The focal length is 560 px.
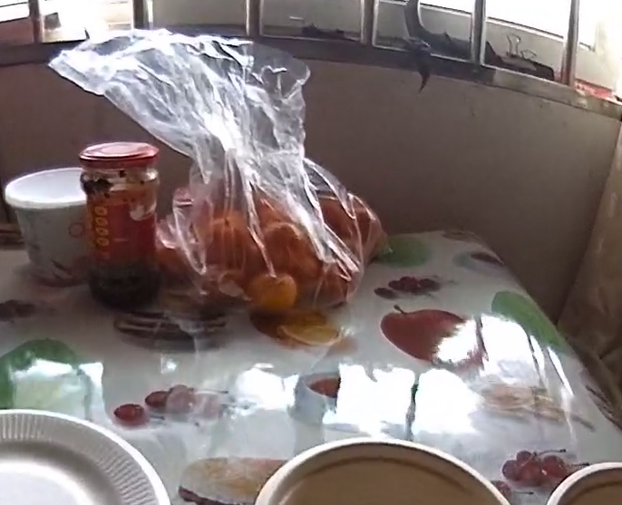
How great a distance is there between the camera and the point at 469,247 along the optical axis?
25.02 inches

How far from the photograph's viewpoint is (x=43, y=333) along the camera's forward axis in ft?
1.337

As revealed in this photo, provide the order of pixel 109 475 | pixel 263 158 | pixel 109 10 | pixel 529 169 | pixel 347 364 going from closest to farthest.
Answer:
pixel 109 475
pixel 347 364
pixel 263 158
pixel 109 10
pixel 529 169

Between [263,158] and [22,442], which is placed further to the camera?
[263,158]

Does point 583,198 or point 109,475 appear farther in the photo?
point 583,198

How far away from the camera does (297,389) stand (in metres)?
0.383

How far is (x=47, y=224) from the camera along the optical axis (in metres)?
0.458

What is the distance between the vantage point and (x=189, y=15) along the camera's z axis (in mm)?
697

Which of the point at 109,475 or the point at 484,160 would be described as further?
the point at 484,160

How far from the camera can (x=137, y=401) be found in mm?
347

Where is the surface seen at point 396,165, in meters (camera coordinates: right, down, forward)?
(0.110, -0.110, 0.693)

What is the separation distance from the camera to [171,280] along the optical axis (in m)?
0.495

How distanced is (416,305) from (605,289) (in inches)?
14.08

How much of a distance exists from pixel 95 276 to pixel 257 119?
213 mm

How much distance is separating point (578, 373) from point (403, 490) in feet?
0.822

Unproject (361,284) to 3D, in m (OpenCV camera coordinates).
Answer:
(0.049, 0.030, 0.549)

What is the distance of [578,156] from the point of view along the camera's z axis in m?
0.703

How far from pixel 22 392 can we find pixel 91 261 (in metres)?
0.145

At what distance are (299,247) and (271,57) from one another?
0.196m

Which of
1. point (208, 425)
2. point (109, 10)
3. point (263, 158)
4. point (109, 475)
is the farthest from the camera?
point (109, 10)

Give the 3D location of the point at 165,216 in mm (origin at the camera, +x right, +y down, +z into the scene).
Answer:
(-148, -39, 567)

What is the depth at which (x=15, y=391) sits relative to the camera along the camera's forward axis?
13.25 inches

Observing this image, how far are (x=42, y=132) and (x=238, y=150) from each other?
1.093 ft
